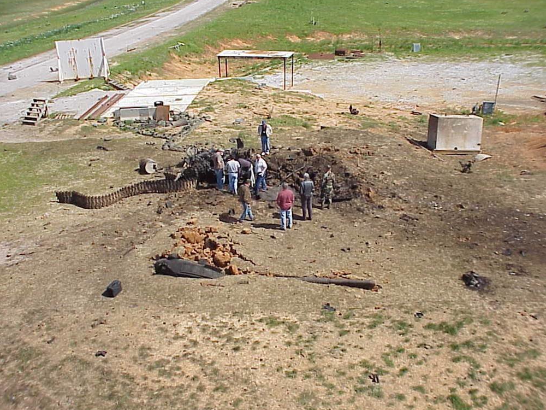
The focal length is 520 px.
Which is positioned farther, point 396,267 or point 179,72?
point 179,72

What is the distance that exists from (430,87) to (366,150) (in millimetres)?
16663

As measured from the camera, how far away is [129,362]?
1003 cm

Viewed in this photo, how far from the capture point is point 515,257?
1425cm

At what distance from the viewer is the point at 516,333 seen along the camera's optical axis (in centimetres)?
1065

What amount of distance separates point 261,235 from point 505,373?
324 inches

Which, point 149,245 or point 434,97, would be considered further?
point 434,97

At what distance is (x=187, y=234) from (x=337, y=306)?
5.34m

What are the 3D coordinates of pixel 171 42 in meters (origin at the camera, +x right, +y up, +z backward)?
(-8.96, 14.24, -46.04)

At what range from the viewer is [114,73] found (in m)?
37.0

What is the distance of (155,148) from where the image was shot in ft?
78.2

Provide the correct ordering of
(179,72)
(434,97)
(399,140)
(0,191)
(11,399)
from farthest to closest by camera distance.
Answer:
(179,72)
(434,97)
(399,140)
(0,191)
(11,399)

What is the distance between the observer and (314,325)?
11.3 metres

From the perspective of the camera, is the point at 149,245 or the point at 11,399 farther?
the point at 149,245

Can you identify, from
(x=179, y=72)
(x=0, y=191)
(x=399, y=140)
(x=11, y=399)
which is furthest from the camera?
(x=179, y=72)

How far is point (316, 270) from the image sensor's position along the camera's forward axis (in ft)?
45.8

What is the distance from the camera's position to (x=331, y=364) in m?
9.92

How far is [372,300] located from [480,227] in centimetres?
569

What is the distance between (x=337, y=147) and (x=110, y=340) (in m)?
14.8

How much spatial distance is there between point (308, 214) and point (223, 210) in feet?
9.49

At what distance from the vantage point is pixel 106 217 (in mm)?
17219

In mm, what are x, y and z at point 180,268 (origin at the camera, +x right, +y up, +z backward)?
(-2338, -1607, -13221)

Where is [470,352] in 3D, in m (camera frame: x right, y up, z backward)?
(3.78, -2.82, -10.04)
